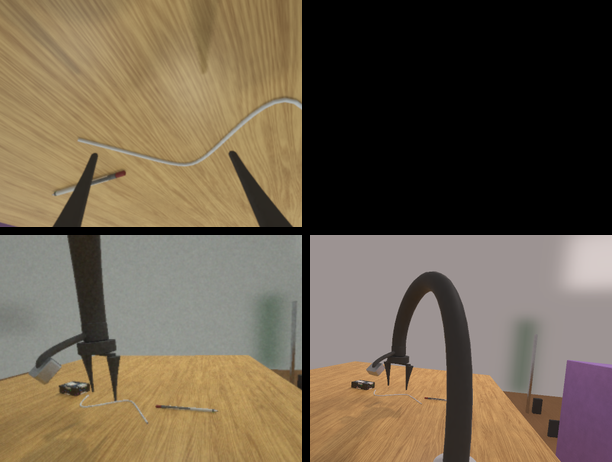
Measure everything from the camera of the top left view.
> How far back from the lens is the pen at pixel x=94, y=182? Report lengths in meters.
0.25
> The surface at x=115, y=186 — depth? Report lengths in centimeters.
28
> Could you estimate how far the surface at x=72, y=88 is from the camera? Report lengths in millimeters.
149
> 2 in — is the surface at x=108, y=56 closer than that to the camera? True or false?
False
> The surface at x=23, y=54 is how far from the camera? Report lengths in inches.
5
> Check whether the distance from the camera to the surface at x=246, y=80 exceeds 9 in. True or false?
False
